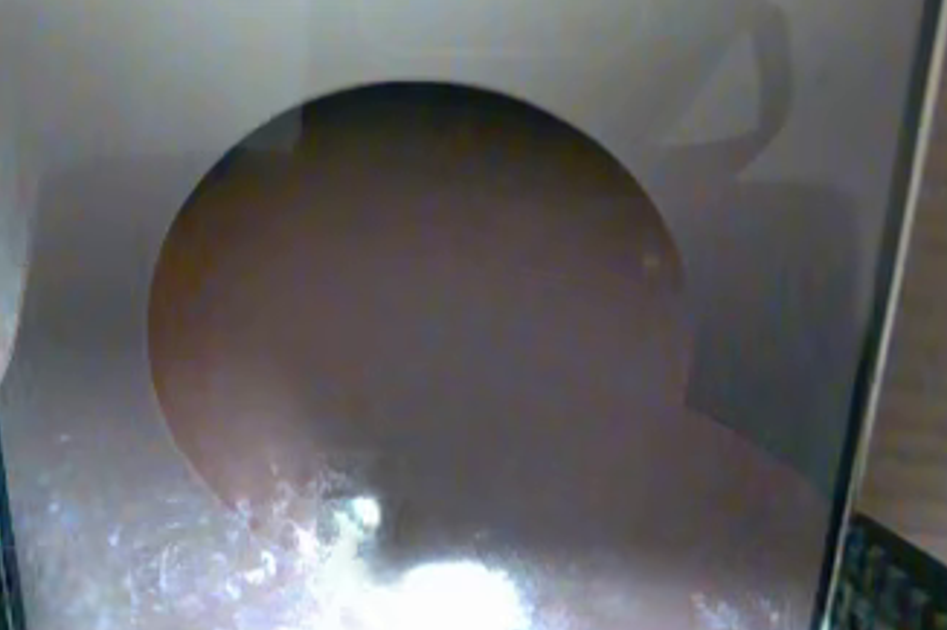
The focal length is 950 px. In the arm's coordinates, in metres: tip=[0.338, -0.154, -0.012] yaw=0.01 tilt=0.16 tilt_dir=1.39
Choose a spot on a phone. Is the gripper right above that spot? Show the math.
Phone: at (440, 4)
Going straight down, the gripper lands at: (408, 567)
Offset right in the image ≈ 0.002 m
Offset up in the image ≈ 0.056 m
Image right, in the arm's axes = (cos(yaw), sin(yaw)) = (cos(0.01), sin(0.01)) = (1.000, 0.010)
Image up, in the arm's axes = (-sin(yaw), cos(yaw)) = (-0.010, 1.000)
Move = offset right × image right + offset up × image up = 0.002 × (1.000, 0.010) + 0.056 × (-0.010, 1.000) = (0.001, 0.056) m
Goal = tip + move = (0.338, -0.154) + (0.001, 0.056) = (0.339, -0.098) m
Distance to move = √(0.001² + 0.056²) = 0.056 m
Lined up (within 0.02 m)? 0.056 ≥ 0.02, so no
